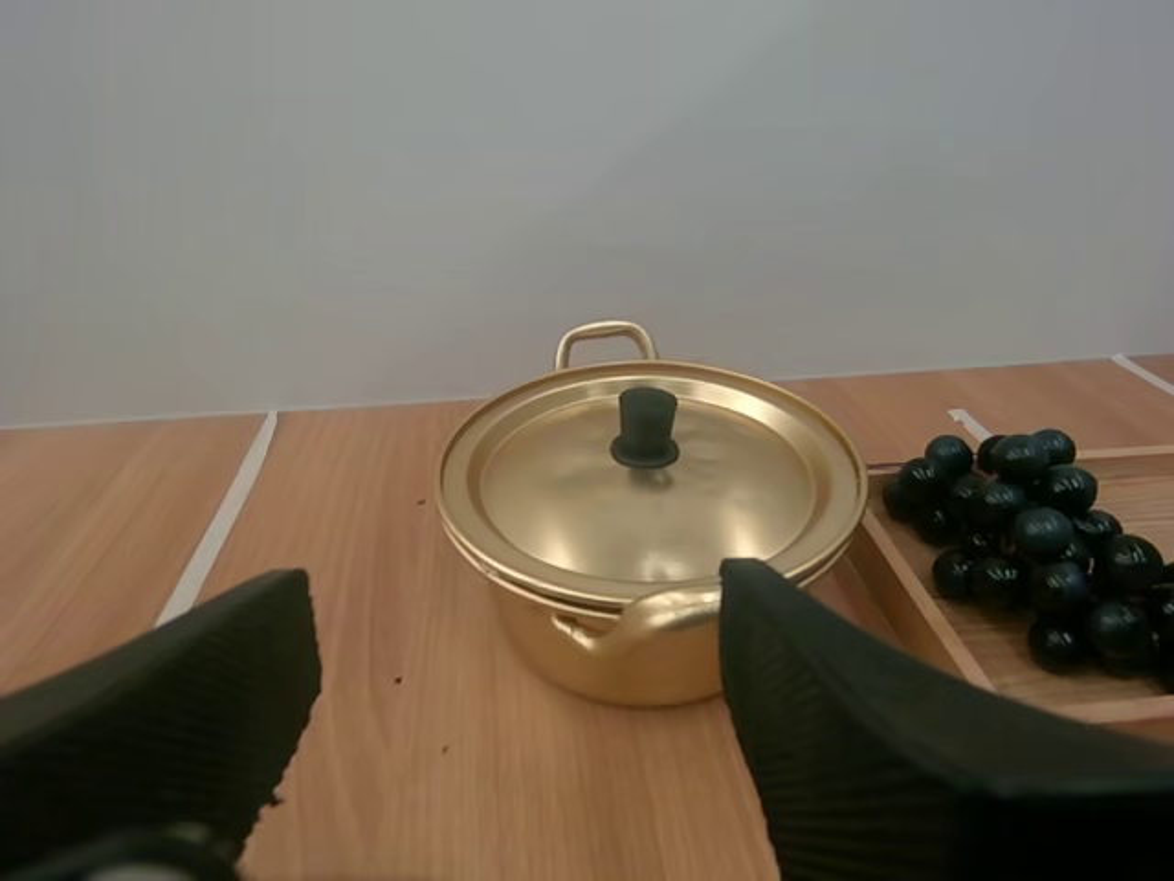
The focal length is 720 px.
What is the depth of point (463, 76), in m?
0.39
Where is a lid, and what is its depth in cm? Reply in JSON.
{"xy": [642, 492], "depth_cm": 26.8}
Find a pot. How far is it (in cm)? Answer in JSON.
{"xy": [624, 650], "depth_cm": 22.1}
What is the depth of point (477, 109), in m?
0.40
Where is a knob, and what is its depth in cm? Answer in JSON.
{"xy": [642, 428], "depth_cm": 27.5}
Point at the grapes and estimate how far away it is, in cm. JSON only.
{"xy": [1037, 540], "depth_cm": 27.7}
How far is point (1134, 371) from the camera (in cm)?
53.1
